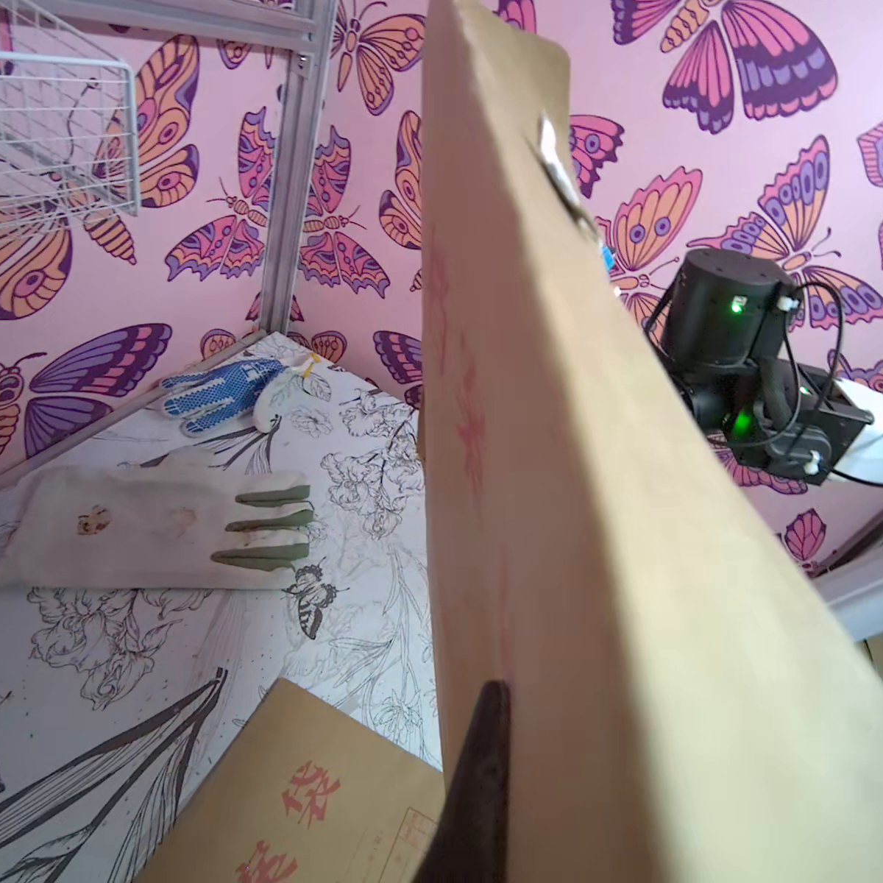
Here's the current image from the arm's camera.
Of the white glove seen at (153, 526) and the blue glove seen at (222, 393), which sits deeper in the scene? The blue glove is farther.
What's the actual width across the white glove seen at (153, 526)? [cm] Around 13.3 cm, I'd say.
